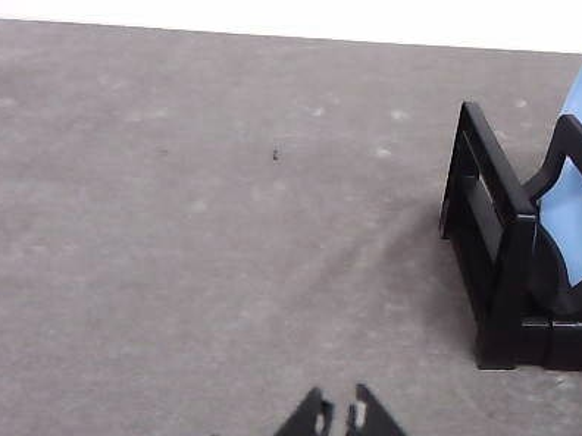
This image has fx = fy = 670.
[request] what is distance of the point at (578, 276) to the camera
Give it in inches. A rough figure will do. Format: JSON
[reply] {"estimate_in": 12}
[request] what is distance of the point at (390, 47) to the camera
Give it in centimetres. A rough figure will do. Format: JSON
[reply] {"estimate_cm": 69}
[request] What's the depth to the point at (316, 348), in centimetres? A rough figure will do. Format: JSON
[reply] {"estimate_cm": 30}
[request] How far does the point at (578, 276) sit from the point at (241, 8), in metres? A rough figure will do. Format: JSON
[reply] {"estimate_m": 0.49}
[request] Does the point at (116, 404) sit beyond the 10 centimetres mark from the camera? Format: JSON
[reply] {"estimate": true}
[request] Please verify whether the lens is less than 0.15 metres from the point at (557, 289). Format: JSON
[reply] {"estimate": false}
